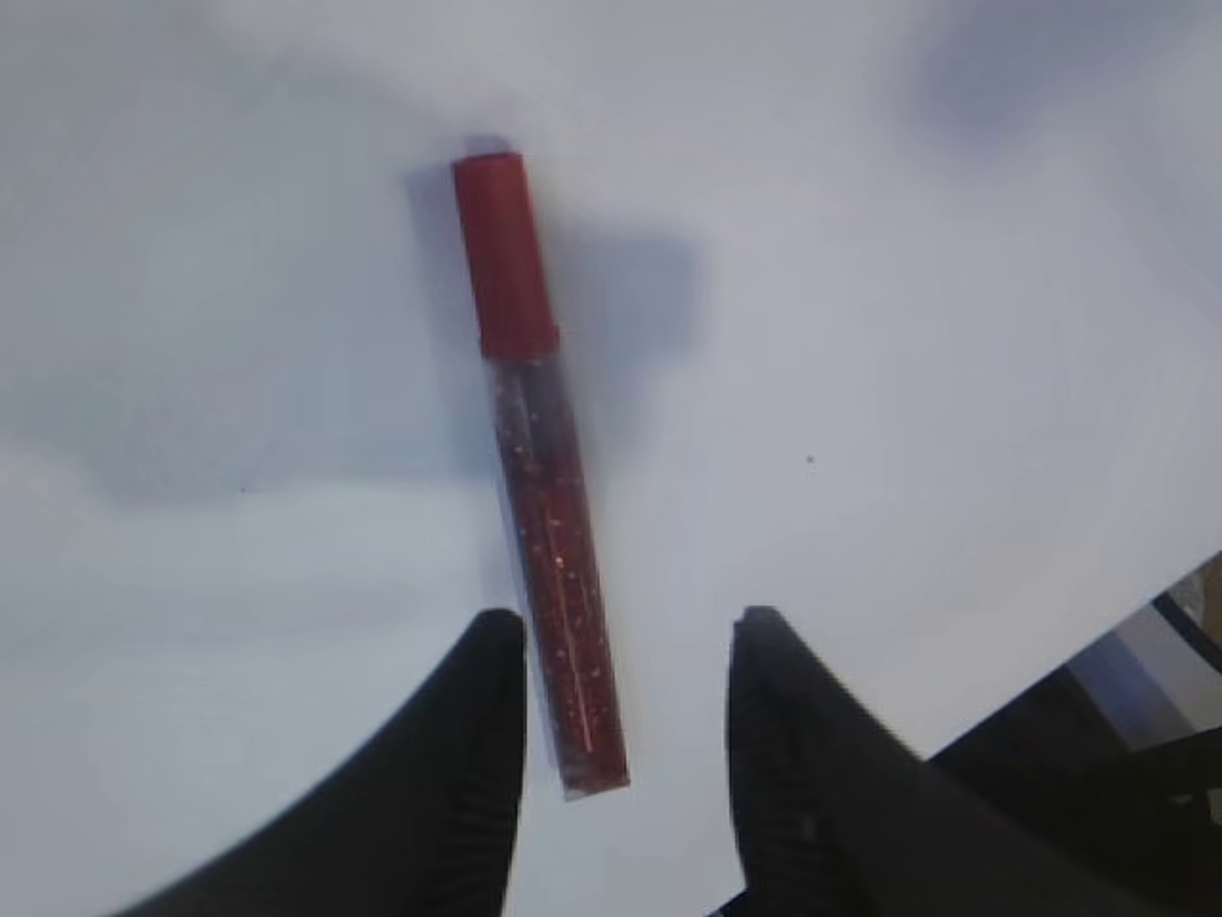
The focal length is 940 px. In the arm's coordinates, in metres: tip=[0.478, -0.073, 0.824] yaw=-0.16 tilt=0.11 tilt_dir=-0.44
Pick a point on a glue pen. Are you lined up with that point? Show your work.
Glue pen: pixel (541, 490)
Where the gripper would land: (595, 484)
Error right in the picture: about -0.010 m
Error up in the picture: about 0.000 m
Picture right, in the arm's axes = (cos(yaw), sin(yaw)) = (cos(-0.16), sin(-0.16)) = (0.987, -0.159)
Picture up, in the arm's axes = (-sin(yaw), cos(yaw)) = (0.159, 0.987)
Move = error right * picture right + error up * picture up = -0.010 * (0.987, -0.159) + 0.000 * (0.159, 0.987) = (-0.010, 0.002) m
Goal = tip + move = (0.478, -0.073) + (-0.010, 0.002) = (0.468, -0.071) m
Distance to move = sqrt((-0.010)^2 + 0.002^2) = 0.010 m
Lined up (within 0.02 m)? 0.010 < 0.02, so yes
